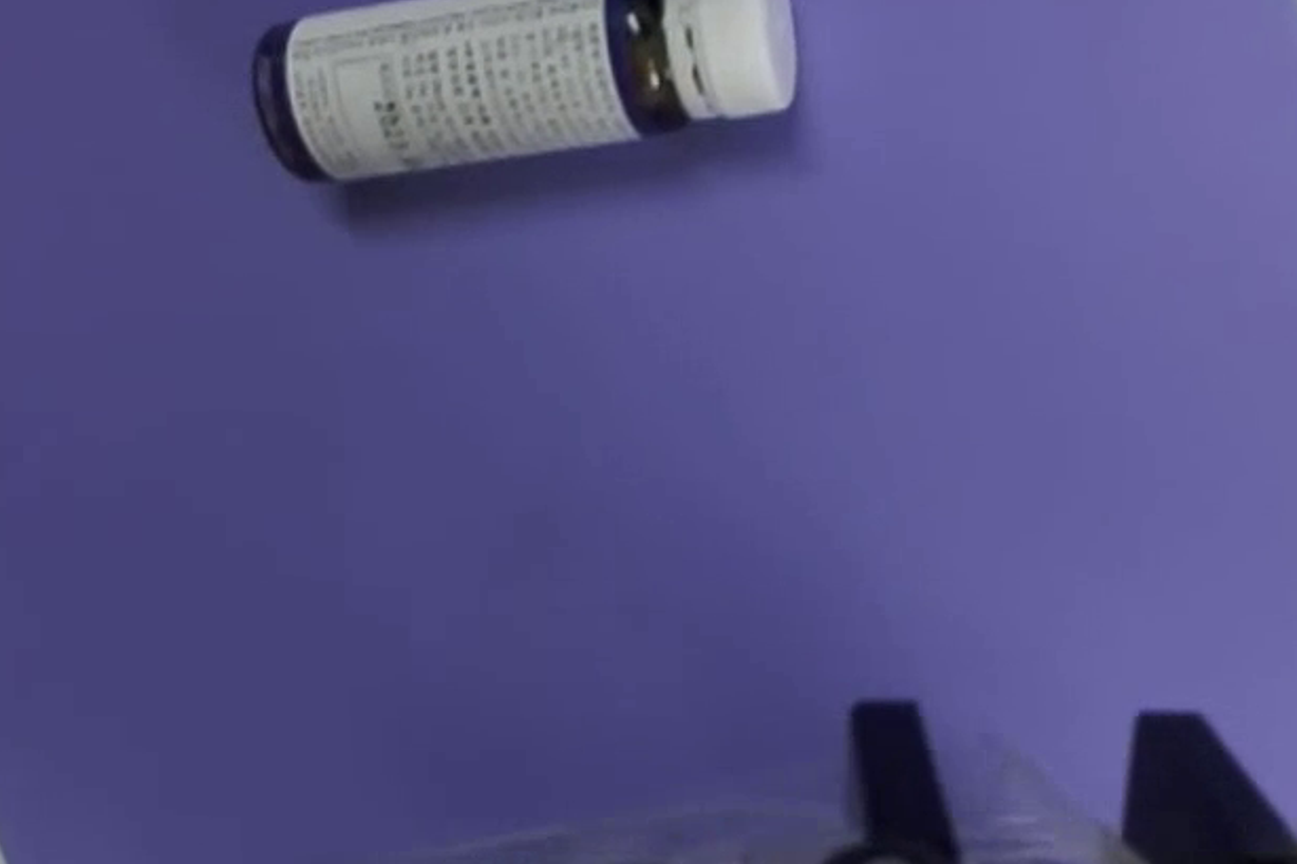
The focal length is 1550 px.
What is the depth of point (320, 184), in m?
0.26
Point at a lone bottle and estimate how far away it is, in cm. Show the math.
Pixel: (478, 81)
Edge pixels: (259, 113), (792, 24)
Apparent span = √((792 - 259)² + (113 - 24)²) = 540 px
Physical span ≈ 8.1 cm
Depth = focal length · physical span / apparent span = 1550 · 8.1 / 540 = 23.2 cm
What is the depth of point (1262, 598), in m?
0.23
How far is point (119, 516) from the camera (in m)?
0.28
